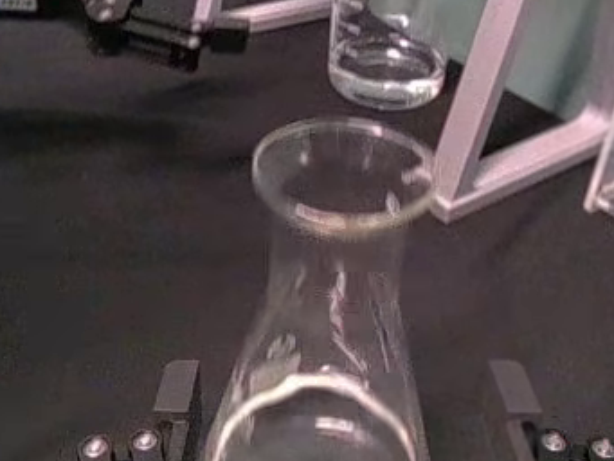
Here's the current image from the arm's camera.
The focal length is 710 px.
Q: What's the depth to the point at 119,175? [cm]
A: 41.6 cm
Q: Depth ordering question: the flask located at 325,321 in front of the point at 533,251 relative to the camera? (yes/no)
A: yes
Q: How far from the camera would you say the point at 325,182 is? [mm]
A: 188 mm
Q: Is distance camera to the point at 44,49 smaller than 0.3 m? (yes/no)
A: no
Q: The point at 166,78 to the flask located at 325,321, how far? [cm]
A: 37.3 cm
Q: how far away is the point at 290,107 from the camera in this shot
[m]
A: 0.492 m
